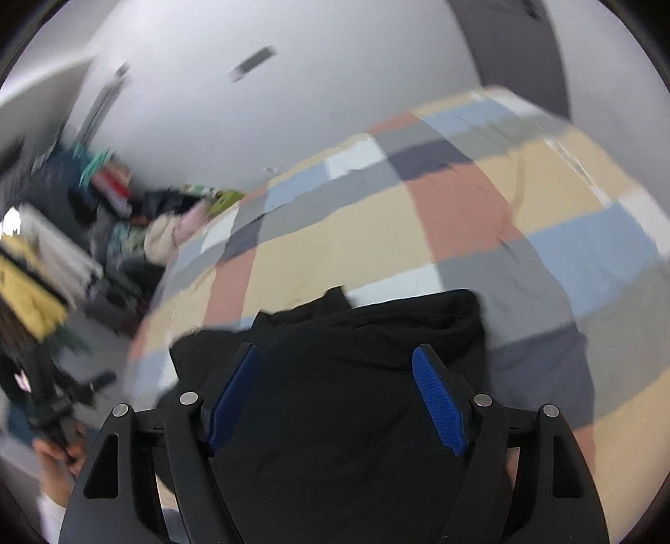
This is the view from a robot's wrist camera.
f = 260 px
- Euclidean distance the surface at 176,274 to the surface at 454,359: 111.5 cm
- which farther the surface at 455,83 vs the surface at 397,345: The surface at 455,83
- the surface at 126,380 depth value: 77.6 cm
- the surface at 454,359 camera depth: 27.6 cm
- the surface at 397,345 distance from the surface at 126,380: 112.6 cm
